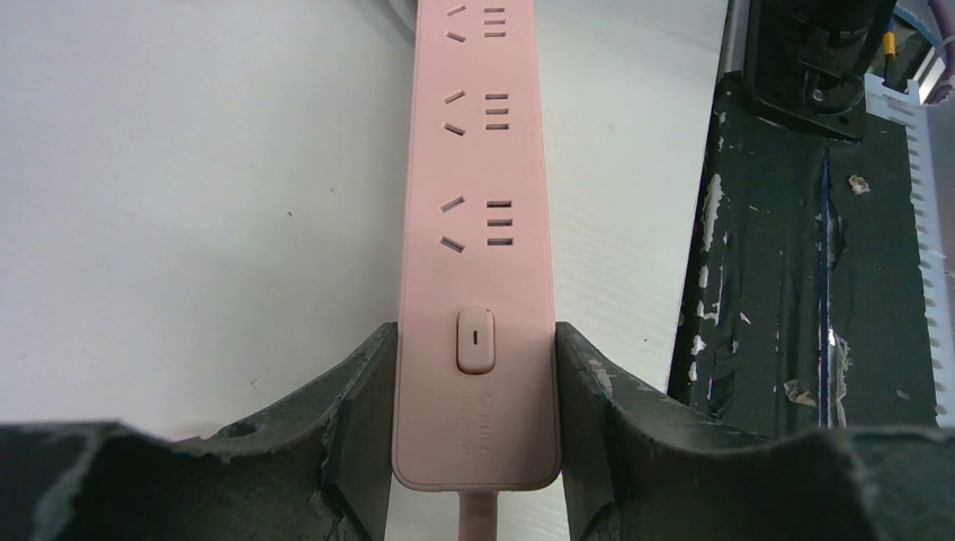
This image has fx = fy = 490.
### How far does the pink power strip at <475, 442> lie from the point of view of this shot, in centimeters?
11.9 cm

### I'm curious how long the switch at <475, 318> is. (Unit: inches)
0.7 in

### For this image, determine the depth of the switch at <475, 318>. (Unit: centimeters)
13.3 cm

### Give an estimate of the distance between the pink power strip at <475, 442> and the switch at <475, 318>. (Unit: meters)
0.032 m

